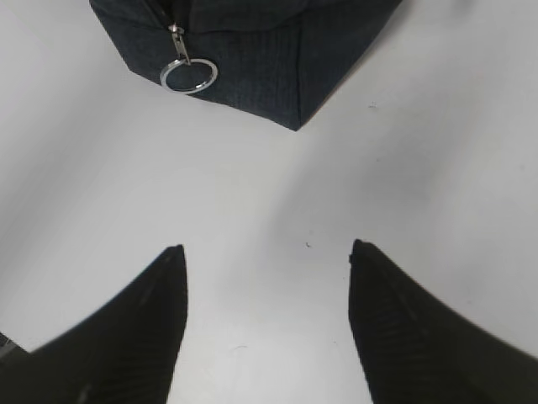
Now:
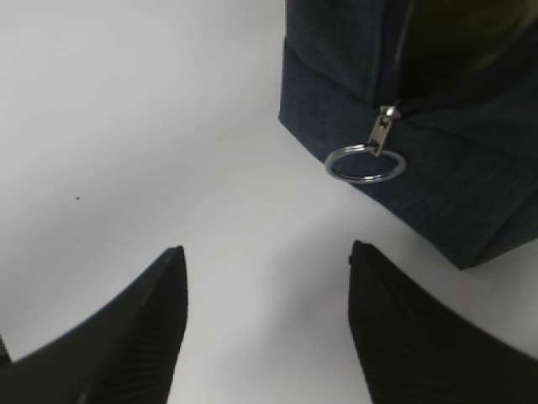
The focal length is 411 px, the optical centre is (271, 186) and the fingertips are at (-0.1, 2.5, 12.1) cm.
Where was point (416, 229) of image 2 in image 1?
[252, 112]
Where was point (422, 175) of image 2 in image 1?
[228, 69]
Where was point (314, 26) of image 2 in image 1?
out of view
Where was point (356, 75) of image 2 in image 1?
[139, 10]
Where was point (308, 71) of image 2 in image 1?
[115, 19]
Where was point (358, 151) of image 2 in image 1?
[176, 65]
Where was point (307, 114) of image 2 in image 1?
[136, 52]
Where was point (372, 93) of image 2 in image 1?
[156, 18]
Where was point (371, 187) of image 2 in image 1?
[207, 93]
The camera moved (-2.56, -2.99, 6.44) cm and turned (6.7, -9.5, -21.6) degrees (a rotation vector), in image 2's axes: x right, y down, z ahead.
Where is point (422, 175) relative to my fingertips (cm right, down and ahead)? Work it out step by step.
Match in image 1: (228, 69)
Lens distortion: small
With the camera's turn undone = (228, 69) rotated by (-6.7, 9.5, 21.6) degrees = (331, 123)
Shift in x = 331 - 422 = -91 px
Pixels from centre = 331 - 271 = 60 px
Depth = (focal length * move right - pixels from centre * move ahead) / shift = (411 * (-2.56) - 60 * 6.44) / (-91) = (-1052.16 - 386.4) / (-91) = -1438.56 / (-91) = 15.8 cm
Right of the camera = (x - centre x) * depth / focal length = (422 - 271) * 15.8 / 411 = 5.8 cm
Down from the camera = (y - centre y) * depth / focal length = (175 - 186) * 15.8 / 411 = -0.4 cm
Offset = (right, down, depth) - fingertips = (5.8, -0.4, 15.8) - (-0.1, 2.5, 12.1) = (5.9, -2.9, 3.7) cm
Between the fingers? no
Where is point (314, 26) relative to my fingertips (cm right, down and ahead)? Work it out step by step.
Match in image 1: out of view, so can't triangulate
Estimated depth ≈ 12.6 cm
Right of the camera = (x - centre x) * depth / focal length = (314 - 271) * 12.6 / 411 = 1.3 cm
Down from the camera = (y - centre y) * depth / focal length = (26 - 186) * 12.6 / 411 = -4.9 cm
Offset = (right, down, depth) - fingertips = (1.3, -4.9, 12.6) - (-0.1, 2.5, 12.1) = (1.4, -7.4, 0.5) cm
Between the fingers? no
